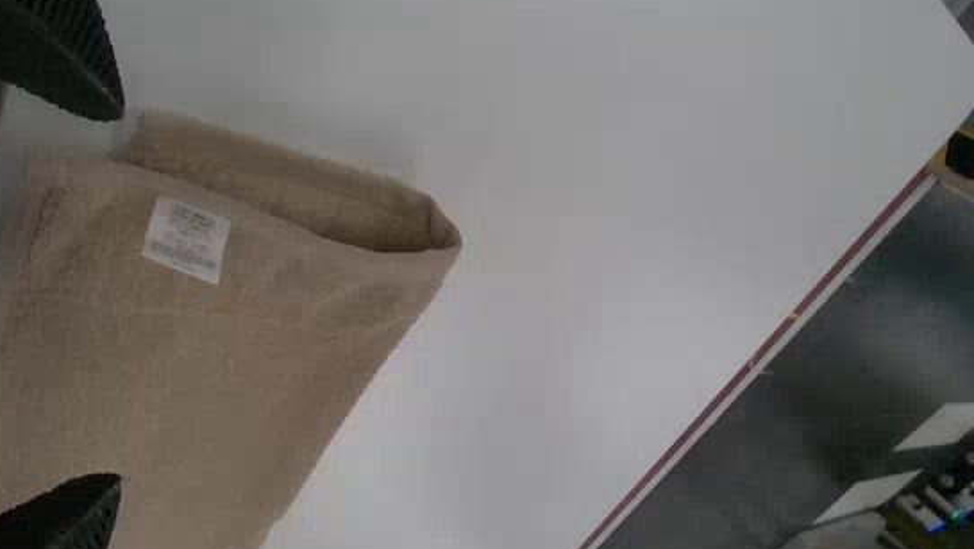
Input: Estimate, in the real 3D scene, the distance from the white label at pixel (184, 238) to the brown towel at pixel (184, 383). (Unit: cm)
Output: around 7.3 cm
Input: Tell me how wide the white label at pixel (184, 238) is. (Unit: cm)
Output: around 2.9 cm
